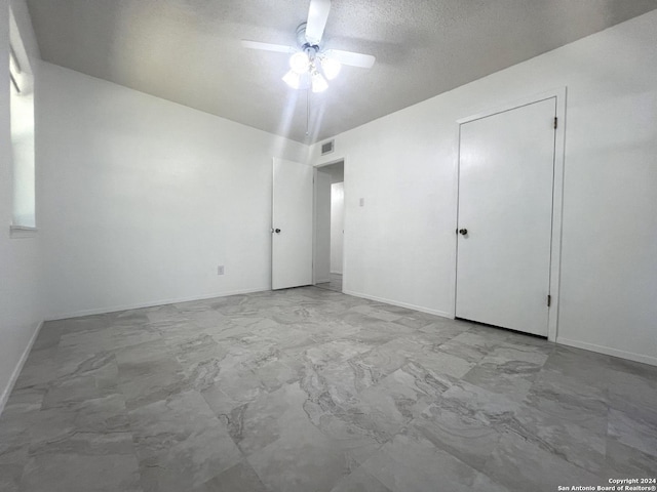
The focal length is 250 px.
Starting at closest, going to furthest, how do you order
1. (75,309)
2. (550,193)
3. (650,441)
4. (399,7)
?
(650,441), (399,7), (550,193), (75,309)

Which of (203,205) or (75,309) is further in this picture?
(203,205)

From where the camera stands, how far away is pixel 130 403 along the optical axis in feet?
4.14

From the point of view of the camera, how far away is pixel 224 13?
180 cm

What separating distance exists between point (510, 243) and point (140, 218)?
3928 millimetres

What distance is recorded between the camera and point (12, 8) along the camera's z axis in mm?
1535

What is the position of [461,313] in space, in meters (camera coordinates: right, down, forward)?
(1.40, 0.71, 2.63)

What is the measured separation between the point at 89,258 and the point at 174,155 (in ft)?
4.81

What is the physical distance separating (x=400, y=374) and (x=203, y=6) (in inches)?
111

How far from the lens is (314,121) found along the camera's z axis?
351 cm

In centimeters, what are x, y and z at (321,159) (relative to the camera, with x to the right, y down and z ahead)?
(-11, -148, 426)

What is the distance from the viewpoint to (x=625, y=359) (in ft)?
5.92

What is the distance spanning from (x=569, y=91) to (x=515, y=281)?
5.30 feet

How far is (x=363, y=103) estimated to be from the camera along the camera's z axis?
2973mm

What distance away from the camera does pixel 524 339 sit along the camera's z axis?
7.11 feet

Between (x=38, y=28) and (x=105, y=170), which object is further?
(x=105, y=170)

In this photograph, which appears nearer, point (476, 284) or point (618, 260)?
point (618, 260)

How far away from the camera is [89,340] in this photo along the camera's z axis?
1.99m

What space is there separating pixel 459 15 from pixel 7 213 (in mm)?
3058

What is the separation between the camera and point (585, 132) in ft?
6.42

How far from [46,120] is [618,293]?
200 inches

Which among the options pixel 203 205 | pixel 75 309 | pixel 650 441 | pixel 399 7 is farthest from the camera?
pixel 203 205

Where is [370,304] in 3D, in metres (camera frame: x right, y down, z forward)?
(0.53, 0.76, 3.21)
